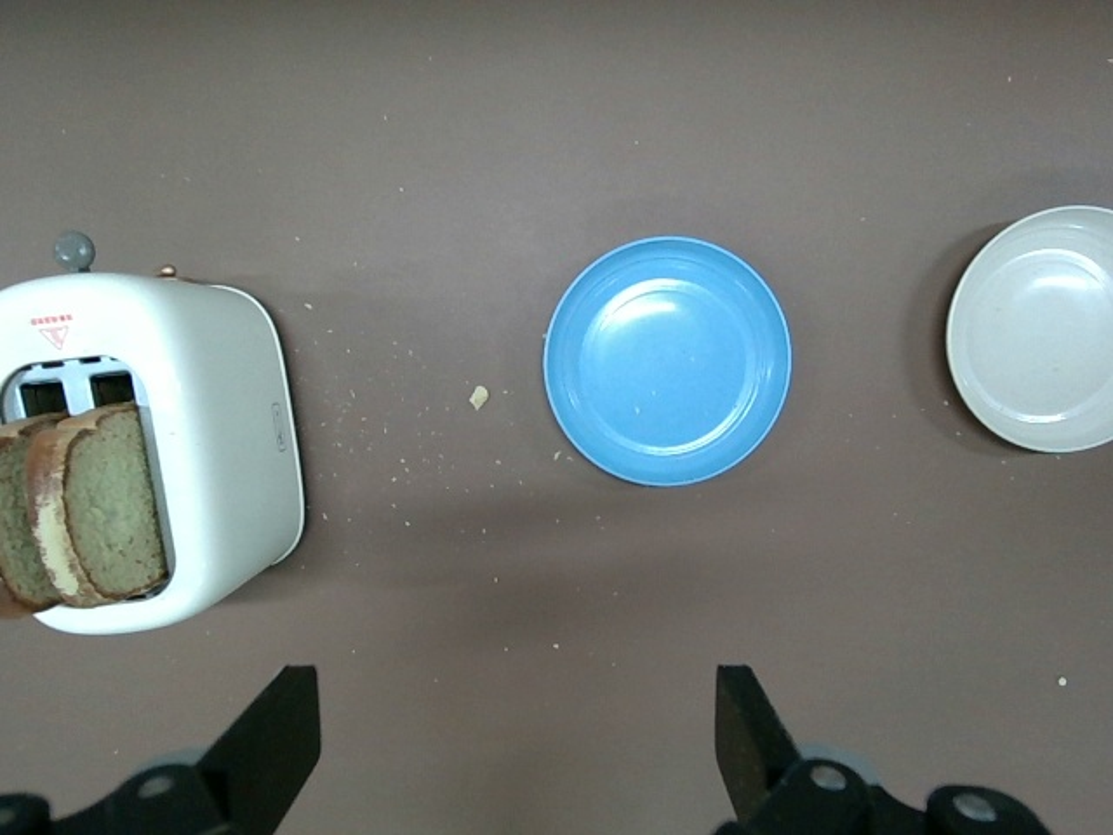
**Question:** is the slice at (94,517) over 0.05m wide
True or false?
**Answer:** True.

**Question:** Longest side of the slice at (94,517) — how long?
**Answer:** Approximately 0.10m.

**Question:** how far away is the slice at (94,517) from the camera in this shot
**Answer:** That's 0.36m.

